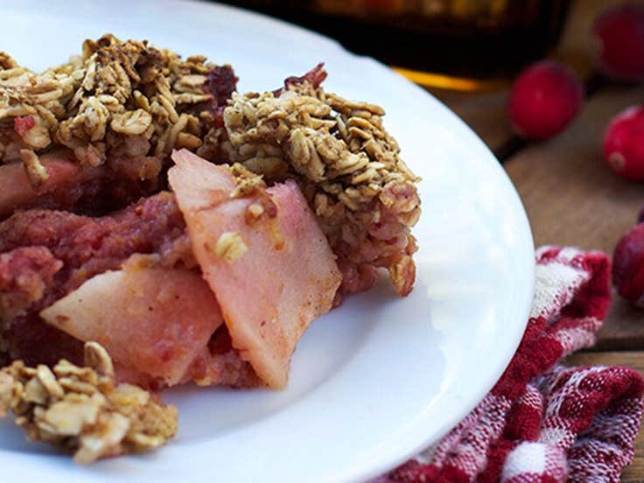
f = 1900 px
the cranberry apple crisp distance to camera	29.6 centimetres.
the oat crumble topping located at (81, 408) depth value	27.2 centimetres.
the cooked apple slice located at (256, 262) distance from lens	29.4 centimetres.
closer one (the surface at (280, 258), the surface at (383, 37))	The surface at (280, 258).
